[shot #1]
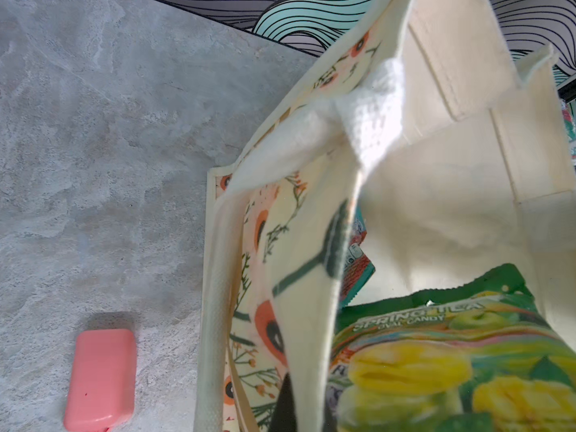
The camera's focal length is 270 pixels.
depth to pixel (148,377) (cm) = 27
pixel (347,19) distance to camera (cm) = 50
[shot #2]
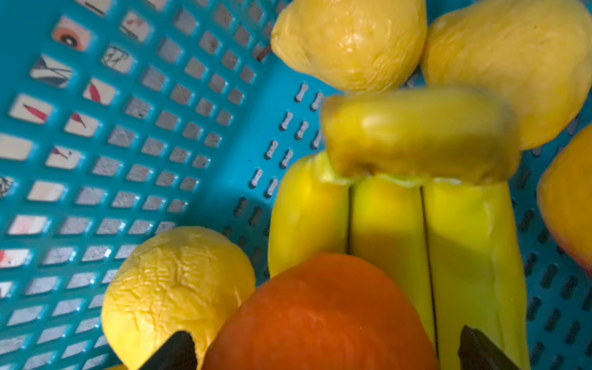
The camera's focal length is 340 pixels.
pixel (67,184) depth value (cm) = 11
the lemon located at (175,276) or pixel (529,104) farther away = lemon located at (175,276)
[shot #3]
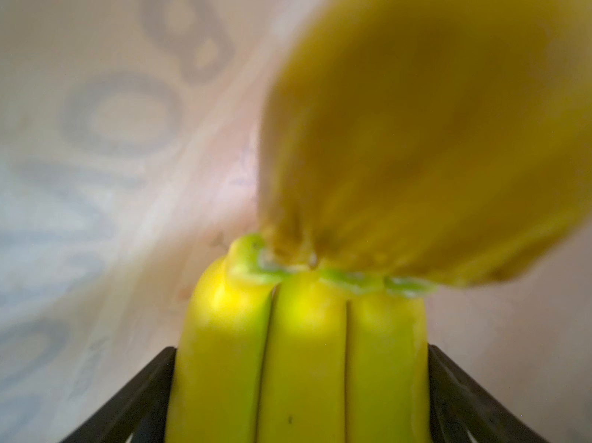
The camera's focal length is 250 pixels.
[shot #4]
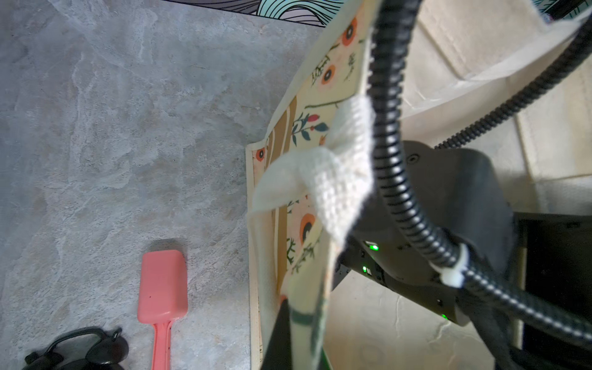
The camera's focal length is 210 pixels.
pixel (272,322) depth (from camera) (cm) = 10
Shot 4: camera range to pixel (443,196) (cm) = 8
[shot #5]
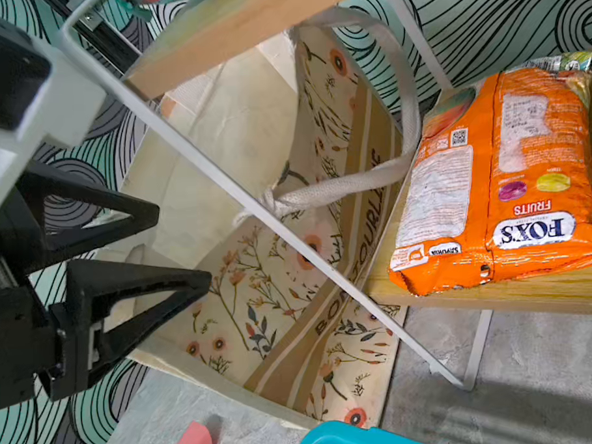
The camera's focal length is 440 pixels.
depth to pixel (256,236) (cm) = 40
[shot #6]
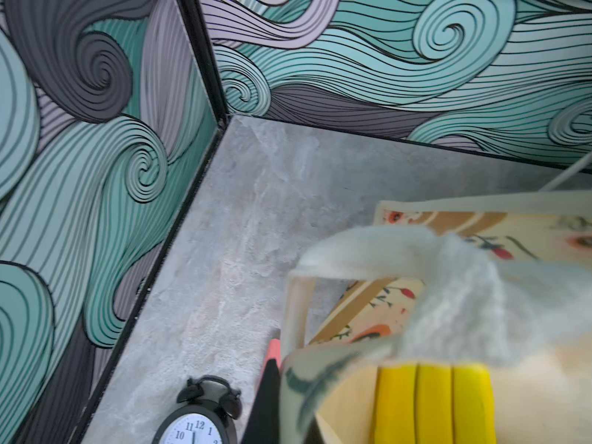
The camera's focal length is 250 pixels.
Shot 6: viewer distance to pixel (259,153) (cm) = 56
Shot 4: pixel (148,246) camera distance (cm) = 28
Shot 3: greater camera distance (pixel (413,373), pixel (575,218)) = pixel (575,218)
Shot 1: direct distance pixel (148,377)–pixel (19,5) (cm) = 43
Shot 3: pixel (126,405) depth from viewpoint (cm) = 7
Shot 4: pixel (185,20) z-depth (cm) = 39
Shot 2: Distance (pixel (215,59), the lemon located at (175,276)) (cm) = 8
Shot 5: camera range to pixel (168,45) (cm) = 21
